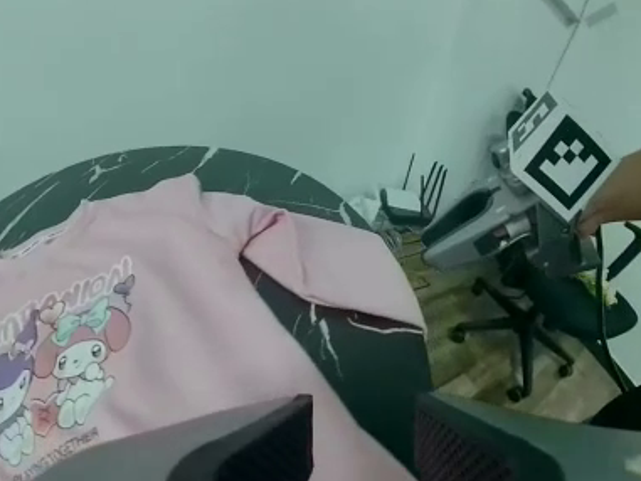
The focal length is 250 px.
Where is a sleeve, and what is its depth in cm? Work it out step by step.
Pixel: (337, 266)
Endpoints: (213, 231), (409, 286)
Size in pixels = sqrt((409 - 213)**2 + (286 - 231)**2) = 204 px
Actual size ~ 19.9 cm
Depth = focal length * actual size / size in pixels = 250 * 19.9 / 204 = 24.4 cm
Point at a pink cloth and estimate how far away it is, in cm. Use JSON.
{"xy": [123, 322], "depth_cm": 15.3}
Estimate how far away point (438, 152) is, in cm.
104.1
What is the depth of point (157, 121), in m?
0.552
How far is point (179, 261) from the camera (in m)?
0.200
